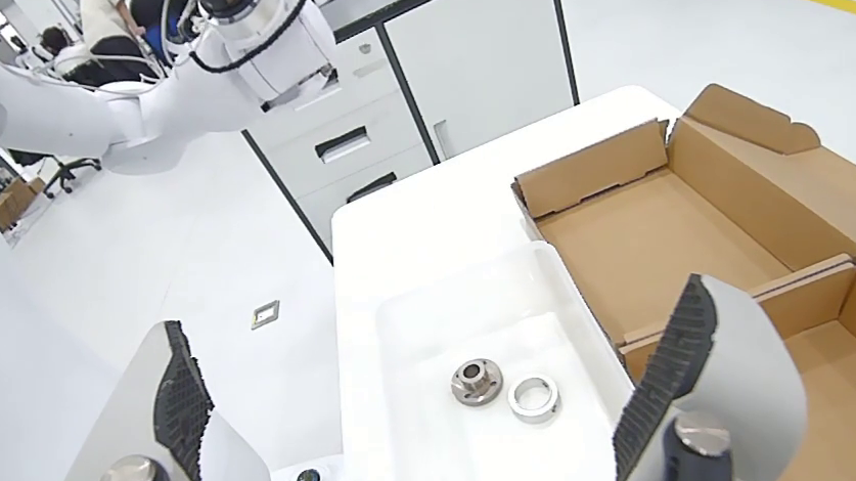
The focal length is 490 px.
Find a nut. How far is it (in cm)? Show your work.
Location: (478, 381)
Edge pixels: (452, 390), (501, 374)
Size in pixels = √((501 - 452)² + (390 - 374)²) = 52 px
True size ≈ 5.5 cm
Distance = focal length · true size / size in pixels = 490 · 5.5 / 52 = 51.8 cm
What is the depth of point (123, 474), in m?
0.080
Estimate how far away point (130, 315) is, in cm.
239.9
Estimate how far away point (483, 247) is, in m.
0.689
